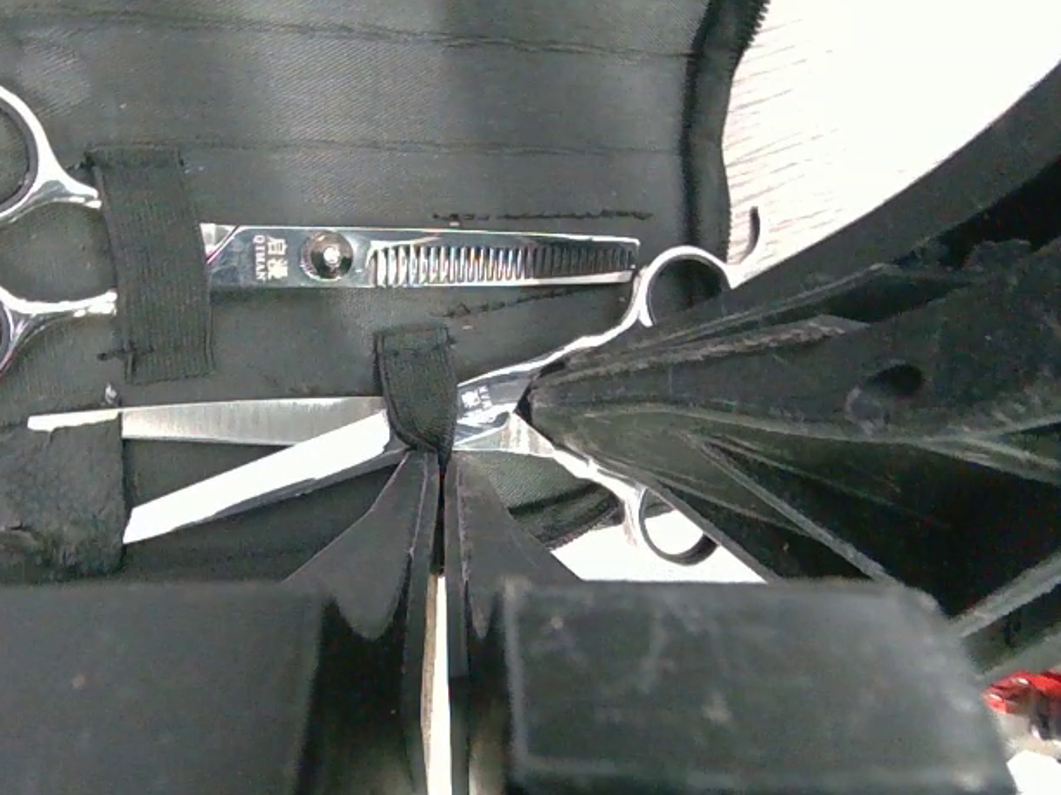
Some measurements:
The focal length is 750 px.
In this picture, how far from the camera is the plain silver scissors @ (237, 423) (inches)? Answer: Roughly 5.8 inches from the viewpoint.
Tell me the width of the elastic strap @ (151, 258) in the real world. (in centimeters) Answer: Maybe 1.6 centimeters.
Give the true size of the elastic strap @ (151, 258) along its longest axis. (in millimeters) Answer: Probably 43 millimeters.
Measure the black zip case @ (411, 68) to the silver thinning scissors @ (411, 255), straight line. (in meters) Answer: That's roughly 0.038 meters.
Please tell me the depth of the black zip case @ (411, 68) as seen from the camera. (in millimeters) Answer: I'd estimate 152 millimeters.
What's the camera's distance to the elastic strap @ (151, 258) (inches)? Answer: It's 5.3 inches away.
